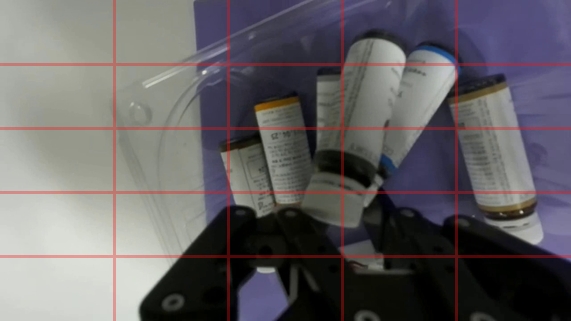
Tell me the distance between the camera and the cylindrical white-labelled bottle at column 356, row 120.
about 134 mm
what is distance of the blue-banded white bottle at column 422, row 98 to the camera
about 145 mm
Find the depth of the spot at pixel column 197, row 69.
about 197 mm
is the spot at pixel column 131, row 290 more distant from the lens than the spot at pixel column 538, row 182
yes
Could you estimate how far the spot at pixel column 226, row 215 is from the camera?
about 121 mm
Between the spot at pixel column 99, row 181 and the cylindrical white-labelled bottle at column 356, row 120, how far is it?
about 194 mm
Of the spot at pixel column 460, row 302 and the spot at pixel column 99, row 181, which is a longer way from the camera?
the spot at pixel column 99, row 181
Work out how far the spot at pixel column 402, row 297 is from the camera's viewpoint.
about 86 mm
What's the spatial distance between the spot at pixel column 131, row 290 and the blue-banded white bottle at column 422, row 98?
about 240 mm
